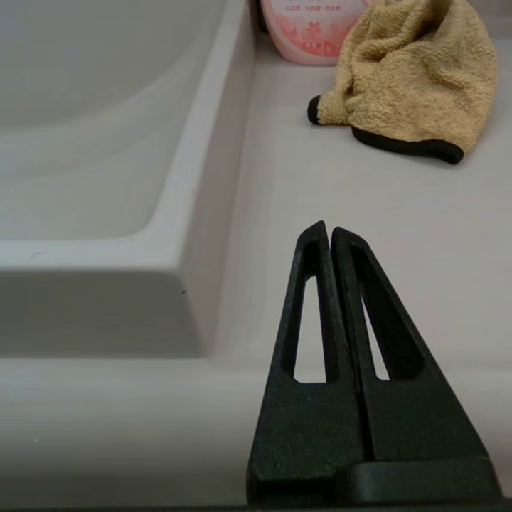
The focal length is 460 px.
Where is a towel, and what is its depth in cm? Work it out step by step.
Location: (412, 77)
Edge pixels: (343, 44), (492, 101)
Size in the image = sqrt((492 - 343)^2 + (101 - 44)^2) = 160 px
Actual size: about 12.2 cm
Distance = focal length * actual size / size in the image = 460 * 12.2 / 160 = 35.1 cm
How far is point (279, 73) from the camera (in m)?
0.398
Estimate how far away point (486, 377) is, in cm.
18.9
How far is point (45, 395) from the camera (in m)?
0.186
